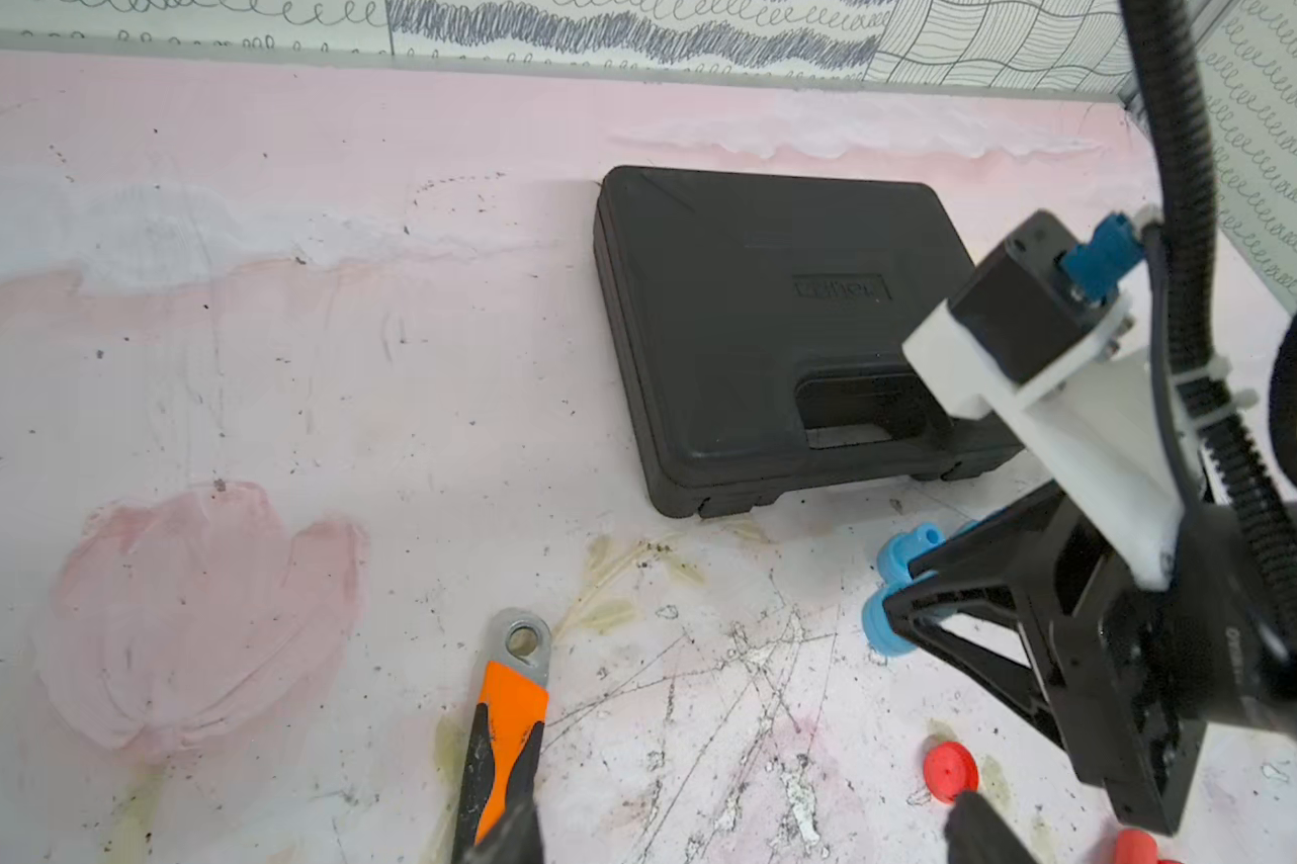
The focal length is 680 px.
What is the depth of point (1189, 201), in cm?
14.3
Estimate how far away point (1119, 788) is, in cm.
17.9
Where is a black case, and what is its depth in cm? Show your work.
Position in the image: (770, 282)
Endpoints: (780, 177), (827, 484)
Size in the image = √((827 − 780)² + (484 − 177)²) = 311 px
Physical size ≈ 18.2 cm
Distance from the camera = focal length × physical size / size in the image = 680 × 18.2 / 311 = 39.8 cm
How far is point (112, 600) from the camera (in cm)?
26.8
